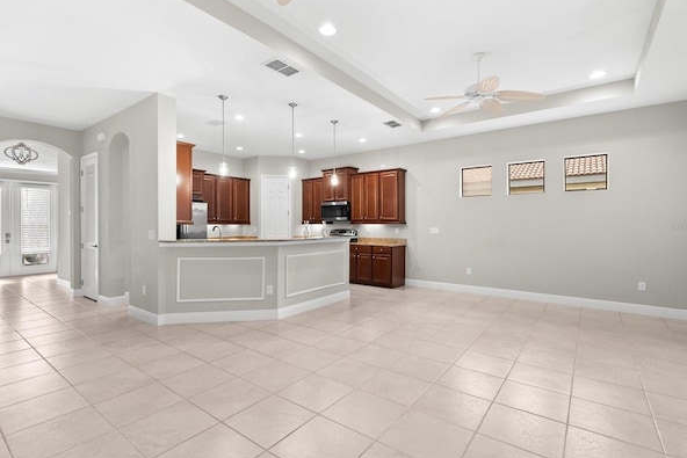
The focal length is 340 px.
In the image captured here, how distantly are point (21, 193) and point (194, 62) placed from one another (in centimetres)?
834

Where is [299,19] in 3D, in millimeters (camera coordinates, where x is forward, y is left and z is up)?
(3158, 406, 1955)

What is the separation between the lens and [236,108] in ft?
16.5

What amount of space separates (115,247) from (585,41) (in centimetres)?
687

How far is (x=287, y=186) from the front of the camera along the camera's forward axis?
342 inches

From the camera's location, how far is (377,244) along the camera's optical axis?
7.23 m

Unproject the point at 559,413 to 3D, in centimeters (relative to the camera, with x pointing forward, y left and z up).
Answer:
(237, -149, -127)

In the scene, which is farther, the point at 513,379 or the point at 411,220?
the point at 411,220

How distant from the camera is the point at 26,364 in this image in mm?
3147

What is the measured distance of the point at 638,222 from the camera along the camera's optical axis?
4.97m

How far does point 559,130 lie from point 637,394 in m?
4.29

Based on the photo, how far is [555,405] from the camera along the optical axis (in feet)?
8.11

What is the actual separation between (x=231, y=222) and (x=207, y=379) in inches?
236

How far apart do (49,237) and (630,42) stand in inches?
488

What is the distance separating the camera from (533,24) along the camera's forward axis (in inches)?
127

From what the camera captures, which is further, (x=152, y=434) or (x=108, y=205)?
(x=108, y=205)

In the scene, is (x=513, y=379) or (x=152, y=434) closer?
(x=152, y=434)

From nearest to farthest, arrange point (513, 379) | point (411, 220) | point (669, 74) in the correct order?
point (513, 379), point (669, 74), point (411, 220)

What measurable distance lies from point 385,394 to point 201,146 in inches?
269

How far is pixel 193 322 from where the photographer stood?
4.46 meters

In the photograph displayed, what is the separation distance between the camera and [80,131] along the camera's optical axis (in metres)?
6.16

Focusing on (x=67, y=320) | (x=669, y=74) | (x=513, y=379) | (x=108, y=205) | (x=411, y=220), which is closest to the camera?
(x=513, y=379)

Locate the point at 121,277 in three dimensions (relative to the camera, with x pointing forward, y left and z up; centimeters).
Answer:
(556, 361, -79)
